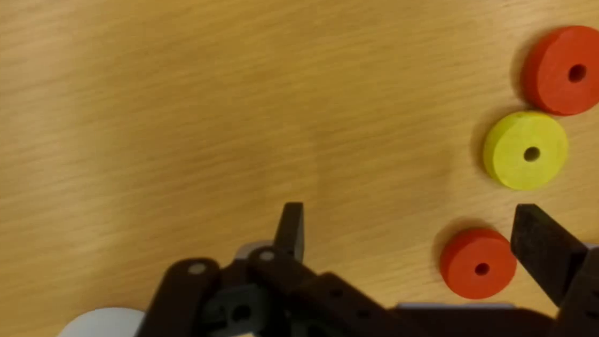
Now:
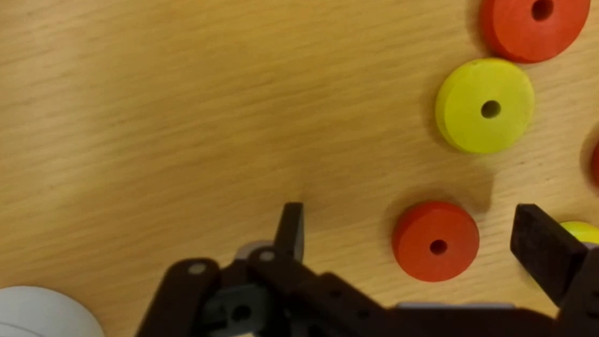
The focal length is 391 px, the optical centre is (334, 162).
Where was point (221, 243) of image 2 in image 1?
hidden
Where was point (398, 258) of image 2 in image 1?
[446, 278]
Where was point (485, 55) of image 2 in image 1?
[526, 108]
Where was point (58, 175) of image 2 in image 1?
[155, 209]
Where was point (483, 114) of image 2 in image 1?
[525, 157]
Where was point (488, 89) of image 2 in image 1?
[530, 137]
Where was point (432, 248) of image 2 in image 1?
[477, 270]
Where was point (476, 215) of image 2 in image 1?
hidden
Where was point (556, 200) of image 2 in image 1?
[579, 226]
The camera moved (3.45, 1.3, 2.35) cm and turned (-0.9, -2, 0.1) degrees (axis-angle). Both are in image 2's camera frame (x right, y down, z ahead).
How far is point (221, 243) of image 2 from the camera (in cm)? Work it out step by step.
Match in image 1: hidden, so can't triangulate
Depth ≈ 17.1 cm
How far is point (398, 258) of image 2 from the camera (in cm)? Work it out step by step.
Match in image 1: (446, 278)
Lens distortion: small
Without the rotation = (446, 278) rotated by (0.9, 2, -0.1) degrees = (461, 272)
Shift in x = 461 − 398 = 63 px
Pixels from centre = 461 − 334 = 127 px
Depth = (focal length × move right − pixels from centre × move ahead) / shift = (391 × 3.45 − 127 × 2.35) / 63 = (1348.95 − 298.45) / 63 = 1050.5 / 63 = 16.7 cm
